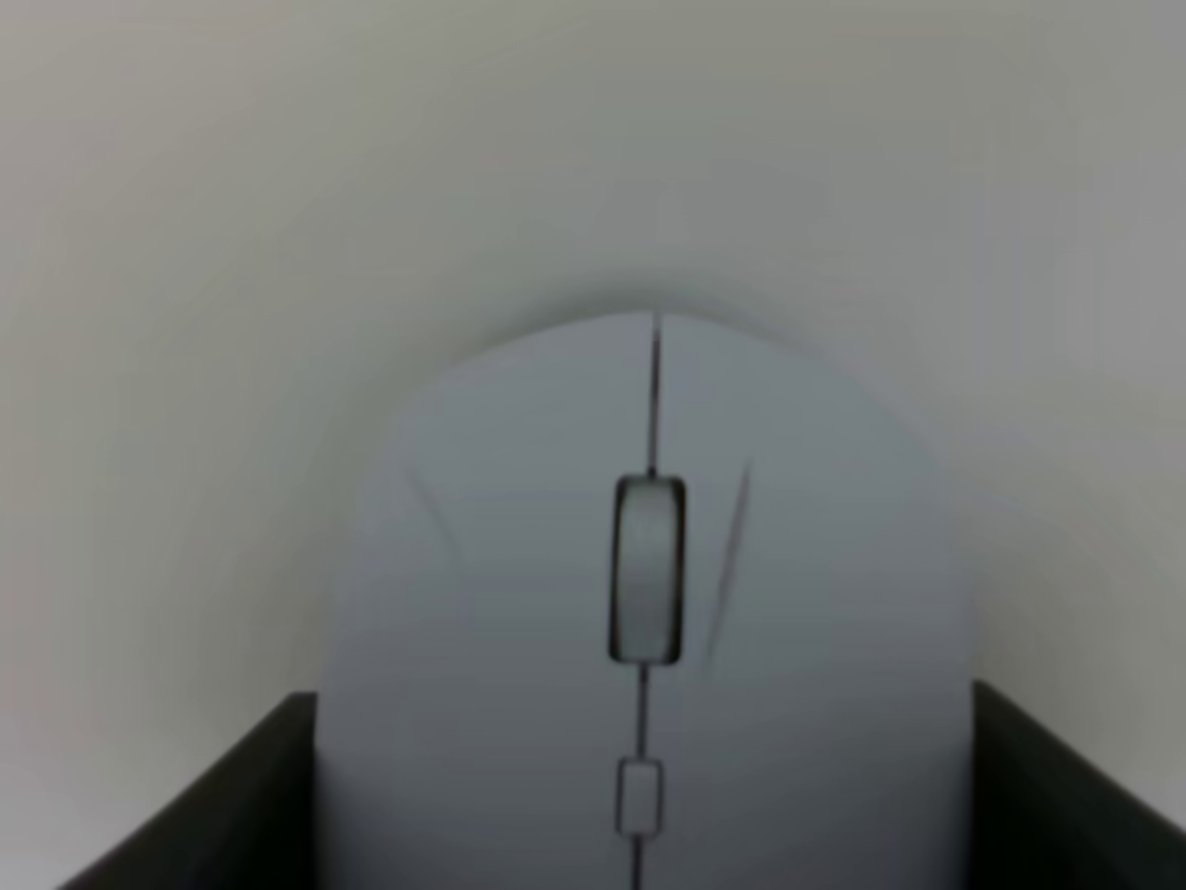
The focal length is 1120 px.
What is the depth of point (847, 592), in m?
0.10
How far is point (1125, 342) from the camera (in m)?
0.11
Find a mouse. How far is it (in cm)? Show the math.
Position in the image: (649, 638)
Endpoints: (334, 600), (964, 600)
Span in the image = 964 - 334 = 630 px
True span ≈ 5.4 cm
Distance = focal length × true span / span in the image = 1120 × 5.4 / 630 = 9.6 cm
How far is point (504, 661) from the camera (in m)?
0.10
